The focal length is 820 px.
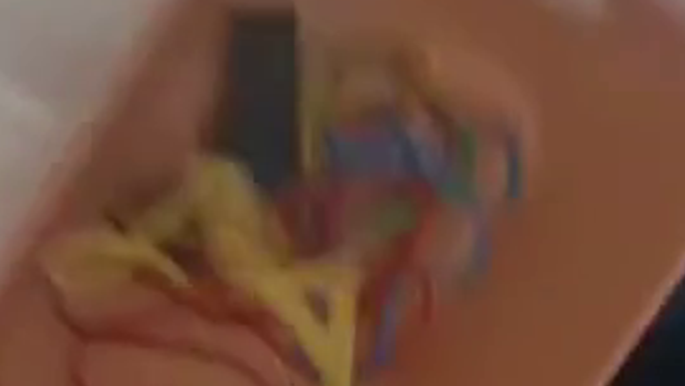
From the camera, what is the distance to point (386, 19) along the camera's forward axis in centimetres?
26.8

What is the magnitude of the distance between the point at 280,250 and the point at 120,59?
76mm

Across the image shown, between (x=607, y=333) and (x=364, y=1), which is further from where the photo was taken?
(x=364, y=1)

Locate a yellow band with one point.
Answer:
(252, 255)

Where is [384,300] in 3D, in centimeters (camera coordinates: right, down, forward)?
(1.3, 3.5, 26.7)

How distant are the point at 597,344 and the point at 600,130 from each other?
6.7 centimetres

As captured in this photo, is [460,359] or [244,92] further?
[460,359]

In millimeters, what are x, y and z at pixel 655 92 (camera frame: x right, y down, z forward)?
(81, -25, 231)

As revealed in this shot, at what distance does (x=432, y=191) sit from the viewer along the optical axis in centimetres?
27.2

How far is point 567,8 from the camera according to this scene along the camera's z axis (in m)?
0.233

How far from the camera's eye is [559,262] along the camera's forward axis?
25.3cm

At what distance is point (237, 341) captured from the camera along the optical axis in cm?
26.5

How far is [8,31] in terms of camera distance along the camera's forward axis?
24.3cm

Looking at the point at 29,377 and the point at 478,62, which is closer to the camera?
the point at 29,377

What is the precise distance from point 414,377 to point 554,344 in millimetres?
55

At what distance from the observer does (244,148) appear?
0.238 meters

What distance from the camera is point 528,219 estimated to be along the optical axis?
27.4 cm

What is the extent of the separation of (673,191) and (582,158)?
0.124ft
